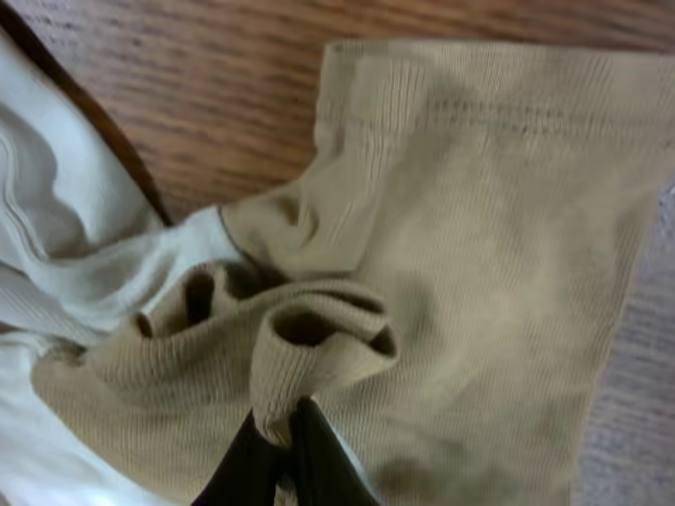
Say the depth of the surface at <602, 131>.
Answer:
0.087 m
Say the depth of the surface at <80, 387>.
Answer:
0.093 m
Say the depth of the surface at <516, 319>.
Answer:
0.100 m
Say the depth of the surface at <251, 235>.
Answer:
0.089 m
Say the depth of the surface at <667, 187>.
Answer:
0.093 m
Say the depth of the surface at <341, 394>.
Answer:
0.100 m
